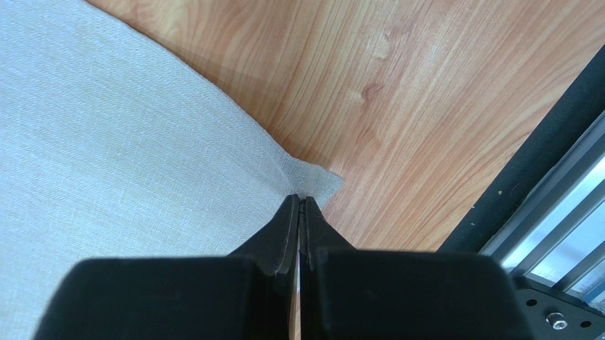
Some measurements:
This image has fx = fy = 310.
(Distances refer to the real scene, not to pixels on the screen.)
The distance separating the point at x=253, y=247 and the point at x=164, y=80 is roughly 4.5 inches.
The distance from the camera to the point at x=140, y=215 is 7.7 inches.
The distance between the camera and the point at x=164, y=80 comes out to 6.2 inches.
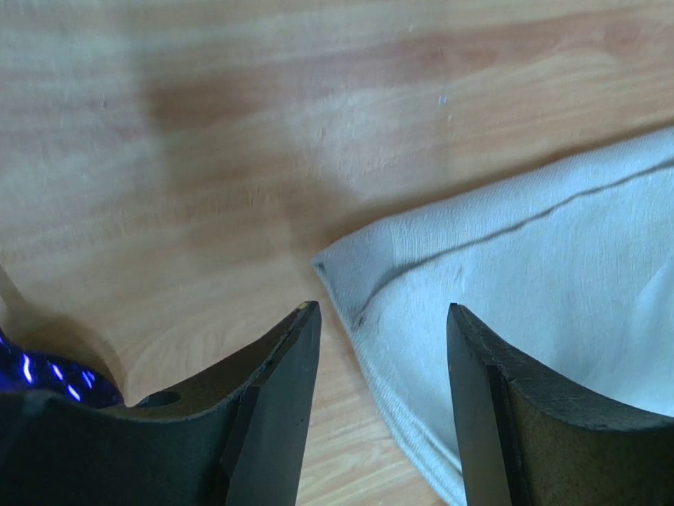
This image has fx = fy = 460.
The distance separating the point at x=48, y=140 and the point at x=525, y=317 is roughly 8.0 inches.
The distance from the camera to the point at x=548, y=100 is 6.9 inches.
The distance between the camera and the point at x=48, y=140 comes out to 5.4 inches.
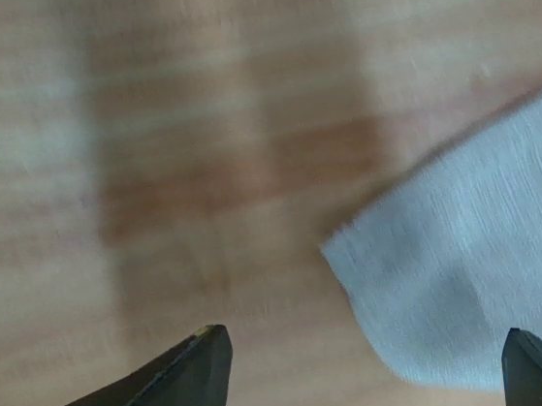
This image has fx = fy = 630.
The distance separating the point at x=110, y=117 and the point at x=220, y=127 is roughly 0.9 inches.
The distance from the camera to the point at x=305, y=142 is 5.8 inches.
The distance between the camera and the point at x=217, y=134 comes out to 5.8 inches.
